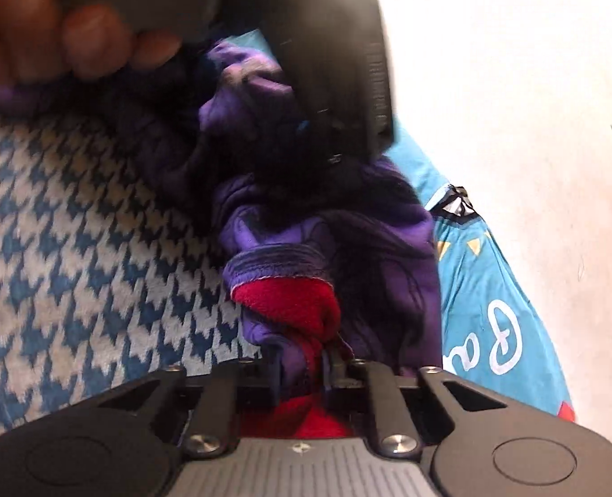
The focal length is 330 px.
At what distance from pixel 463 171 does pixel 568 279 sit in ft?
0.725

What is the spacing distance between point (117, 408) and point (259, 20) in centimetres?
13.3

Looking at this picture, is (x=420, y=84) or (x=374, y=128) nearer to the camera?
(x=374, y=128)

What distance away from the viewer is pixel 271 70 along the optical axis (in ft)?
0.518

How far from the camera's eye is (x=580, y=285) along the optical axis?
0.359 meters

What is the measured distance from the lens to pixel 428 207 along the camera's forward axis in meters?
0.357

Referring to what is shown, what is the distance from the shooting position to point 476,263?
0.349 m

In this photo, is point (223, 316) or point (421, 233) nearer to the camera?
point (421, 233)

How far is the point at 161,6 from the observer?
0.080 meters

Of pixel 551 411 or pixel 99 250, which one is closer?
pixel 99 250

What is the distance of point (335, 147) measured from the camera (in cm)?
13.6

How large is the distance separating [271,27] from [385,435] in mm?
130

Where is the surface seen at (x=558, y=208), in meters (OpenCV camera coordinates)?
(0.356, -0.062, 0.372)

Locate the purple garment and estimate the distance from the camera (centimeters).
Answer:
(343, 247), 16.4 centimeters

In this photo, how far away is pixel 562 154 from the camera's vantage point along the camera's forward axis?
364 mm

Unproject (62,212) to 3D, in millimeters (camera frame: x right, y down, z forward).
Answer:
(-123, -20, 136)

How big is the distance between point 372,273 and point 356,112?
7.8 centimetres

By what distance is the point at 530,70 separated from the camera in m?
0.370
